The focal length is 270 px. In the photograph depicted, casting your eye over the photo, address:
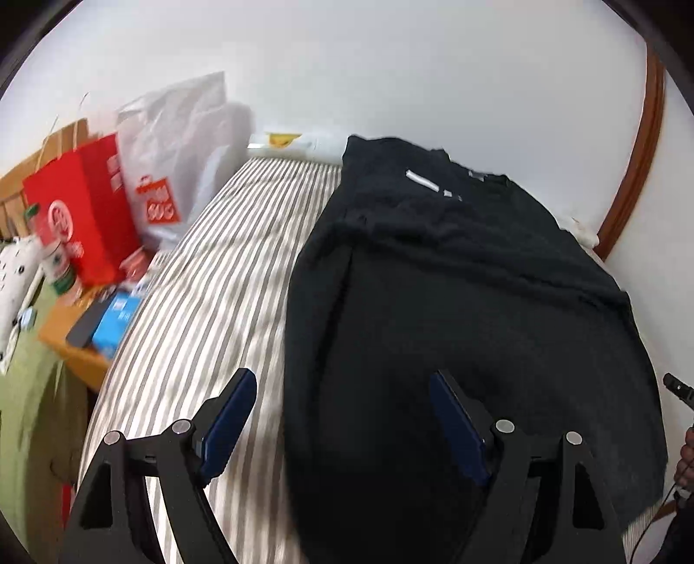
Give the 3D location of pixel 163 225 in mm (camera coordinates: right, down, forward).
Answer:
(-322, -131, 383)

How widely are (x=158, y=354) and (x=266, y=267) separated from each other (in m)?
0.112

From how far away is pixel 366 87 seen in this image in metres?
0.349

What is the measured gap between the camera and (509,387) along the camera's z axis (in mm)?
166

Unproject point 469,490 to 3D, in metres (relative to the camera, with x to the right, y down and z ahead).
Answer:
(0.074, 0.111, 0.112)

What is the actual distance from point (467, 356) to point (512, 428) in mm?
118

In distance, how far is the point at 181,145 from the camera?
0.303 m

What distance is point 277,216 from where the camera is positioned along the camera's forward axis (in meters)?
0.274

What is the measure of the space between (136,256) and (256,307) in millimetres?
372

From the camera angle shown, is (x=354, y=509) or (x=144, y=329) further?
(x=144, y=329)

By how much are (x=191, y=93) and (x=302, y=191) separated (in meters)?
0.256

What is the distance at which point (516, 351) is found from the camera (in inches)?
7.36

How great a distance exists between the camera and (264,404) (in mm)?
139

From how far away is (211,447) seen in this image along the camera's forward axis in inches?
2.56

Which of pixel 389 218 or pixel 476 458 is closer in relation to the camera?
pixel 476 458

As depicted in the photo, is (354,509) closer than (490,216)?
Yes

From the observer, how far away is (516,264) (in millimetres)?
255

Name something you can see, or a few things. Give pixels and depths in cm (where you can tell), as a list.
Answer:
- striped bed (208, 278): 19.8 cm
- blue box (115, 321): 26.1 cm
- wooden bedside table (71, 351)
- white plastic bag (182, 148): 30.7 cm
- black T-shirt (455, 304): 21.2 cm
